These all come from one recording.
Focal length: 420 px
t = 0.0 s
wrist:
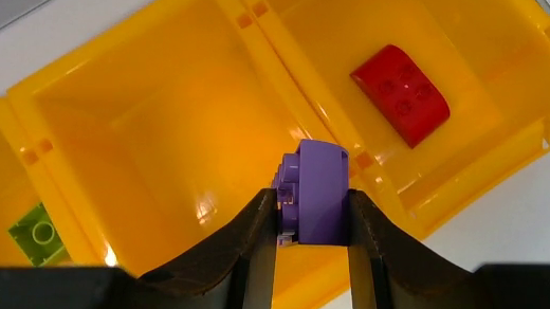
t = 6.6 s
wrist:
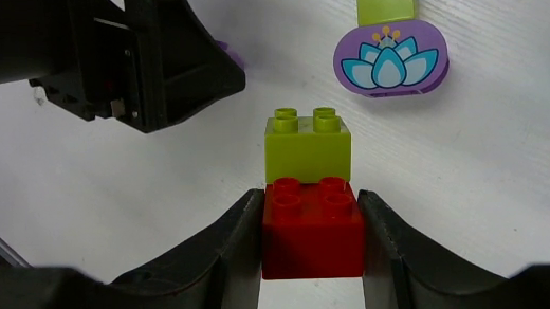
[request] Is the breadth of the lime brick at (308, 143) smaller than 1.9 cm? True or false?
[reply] False
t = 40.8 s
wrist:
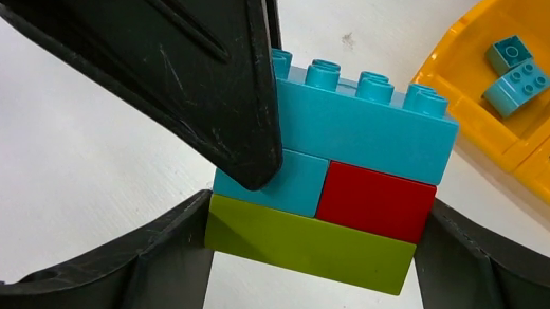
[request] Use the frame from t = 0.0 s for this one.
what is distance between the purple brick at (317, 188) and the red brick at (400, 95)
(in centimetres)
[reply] 14.8
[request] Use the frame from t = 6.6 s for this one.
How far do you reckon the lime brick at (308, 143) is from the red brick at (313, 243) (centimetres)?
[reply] 4.0
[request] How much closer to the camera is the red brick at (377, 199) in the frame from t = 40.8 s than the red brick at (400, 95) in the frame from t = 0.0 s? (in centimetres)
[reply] 13.2
